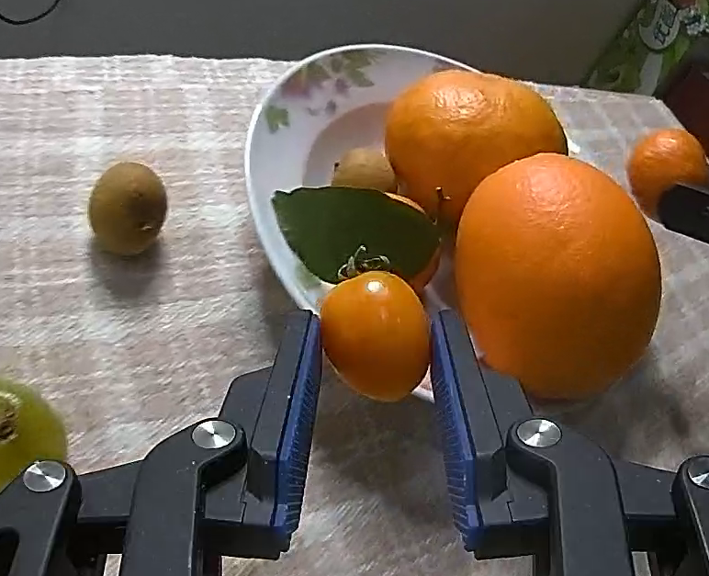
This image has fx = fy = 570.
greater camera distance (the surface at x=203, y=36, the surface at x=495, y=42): the surface at x=495, y=42
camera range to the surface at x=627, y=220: 147 mm
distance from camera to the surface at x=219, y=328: 184 mm
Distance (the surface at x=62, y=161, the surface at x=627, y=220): 196 mm
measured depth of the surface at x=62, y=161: 191 mm
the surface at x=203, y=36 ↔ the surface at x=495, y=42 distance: 411 mm
